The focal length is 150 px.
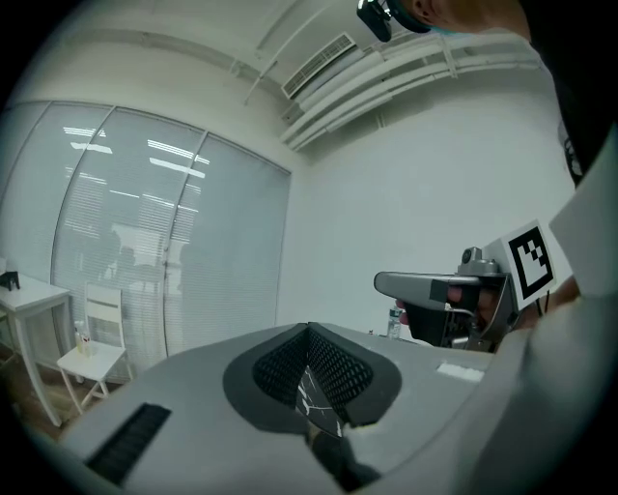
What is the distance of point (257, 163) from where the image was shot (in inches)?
57.23

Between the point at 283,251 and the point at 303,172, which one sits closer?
the point at 283,251

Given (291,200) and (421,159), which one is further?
(291,200)

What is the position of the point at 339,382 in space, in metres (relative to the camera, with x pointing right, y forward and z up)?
(0.018, 0.067, -0.079)

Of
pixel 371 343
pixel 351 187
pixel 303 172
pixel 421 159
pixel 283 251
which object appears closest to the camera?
pixel 371 343

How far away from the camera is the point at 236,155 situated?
128.4 cm

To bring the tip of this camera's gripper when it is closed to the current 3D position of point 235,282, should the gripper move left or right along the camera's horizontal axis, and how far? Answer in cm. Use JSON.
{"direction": "left", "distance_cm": 69.5}

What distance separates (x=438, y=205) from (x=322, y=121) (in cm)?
143.6

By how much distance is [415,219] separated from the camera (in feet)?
3.059

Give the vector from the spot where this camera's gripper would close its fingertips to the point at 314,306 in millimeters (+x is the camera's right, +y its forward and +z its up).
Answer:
(54, 1273, -526)

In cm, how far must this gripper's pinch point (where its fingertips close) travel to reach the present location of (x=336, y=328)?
1.8

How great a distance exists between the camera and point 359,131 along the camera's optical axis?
139.9cm

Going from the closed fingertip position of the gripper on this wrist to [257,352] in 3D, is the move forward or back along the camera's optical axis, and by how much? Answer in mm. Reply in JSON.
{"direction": "back", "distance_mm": 47}

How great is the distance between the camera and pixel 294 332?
95 mm

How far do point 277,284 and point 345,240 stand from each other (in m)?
0.878

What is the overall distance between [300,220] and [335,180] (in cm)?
63.6

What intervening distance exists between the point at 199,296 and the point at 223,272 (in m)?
0.300

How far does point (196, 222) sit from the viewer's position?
1061mm

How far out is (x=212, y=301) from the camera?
1.116 m

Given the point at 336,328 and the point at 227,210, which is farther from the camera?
the point at 227,210

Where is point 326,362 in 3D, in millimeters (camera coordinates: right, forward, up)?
(12, 81, -74)

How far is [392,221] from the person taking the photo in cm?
105.7

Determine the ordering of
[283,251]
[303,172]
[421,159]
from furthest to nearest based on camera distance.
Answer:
1. [303,172]
2. [283,251]
3. [421,159]

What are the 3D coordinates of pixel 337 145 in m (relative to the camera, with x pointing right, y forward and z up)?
(0.376, 1.620, 1.318)

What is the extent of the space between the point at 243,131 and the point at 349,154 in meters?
1.227

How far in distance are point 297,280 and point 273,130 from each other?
1.925 metres

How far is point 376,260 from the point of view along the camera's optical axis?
3.621 feet
